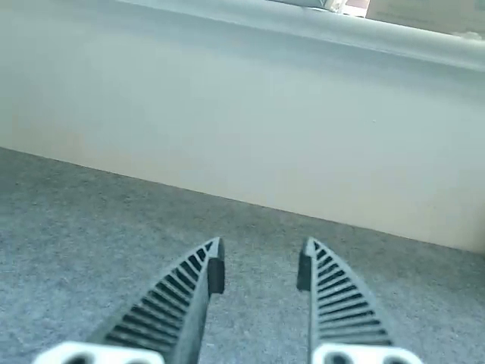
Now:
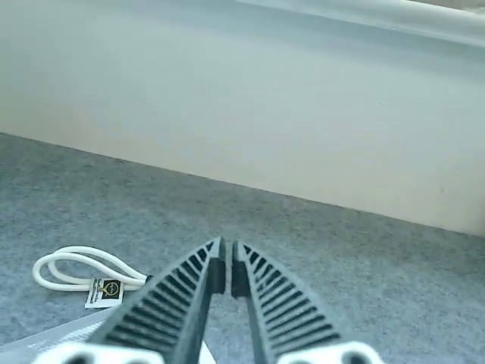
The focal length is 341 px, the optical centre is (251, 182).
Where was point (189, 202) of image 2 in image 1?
[187, 217]
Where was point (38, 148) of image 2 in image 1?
[37, 163]
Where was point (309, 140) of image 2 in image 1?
[304, 157]
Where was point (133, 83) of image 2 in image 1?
[133, 100]
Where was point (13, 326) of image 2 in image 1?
[11, 342]
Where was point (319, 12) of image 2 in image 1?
[313, 35]
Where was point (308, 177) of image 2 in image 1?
[303, 193]
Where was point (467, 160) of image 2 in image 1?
[459, 177]
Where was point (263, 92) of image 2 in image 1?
[259, 110]
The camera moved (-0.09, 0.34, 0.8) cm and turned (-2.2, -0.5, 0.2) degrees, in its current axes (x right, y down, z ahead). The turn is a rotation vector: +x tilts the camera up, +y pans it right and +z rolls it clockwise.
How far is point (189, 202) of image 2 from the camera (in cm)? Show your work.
Match in image 1: (187, 217)
Lens distortion: small
Without the rotation = (187, 217) rotated by (2.2, 0.5, -0.2) degrees = (190, 204)
Parallax in y = 204 - 202 = 2 px, too small to triangulate
Depth by eye ≈ 46.1 cm
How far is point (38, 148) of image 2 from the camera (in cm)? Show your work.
Match in image 1: (37, 163)
Lens distortion: small
Without the rotation = (37, 163) rotated by (2.2, 0.5, -0.2) degrees = (40, 151)
Parallax in y = 151 - 148 = 3 px, too small to triangulate
Depth by eye ≈ 52.6 cm
